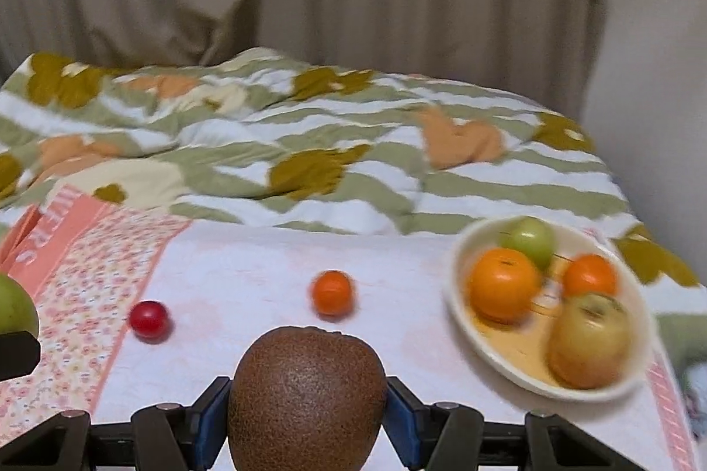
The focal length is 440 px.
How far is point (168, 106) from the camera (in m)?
0.951
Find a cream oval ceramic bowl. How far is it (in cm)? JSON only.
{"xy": [481, 235], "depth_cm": 37.0}
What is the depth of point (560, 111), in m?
1.218
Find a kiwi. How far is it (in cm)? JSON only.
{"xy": [309, 388], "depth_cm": 11.8}
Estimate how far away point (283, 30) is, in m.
1.254
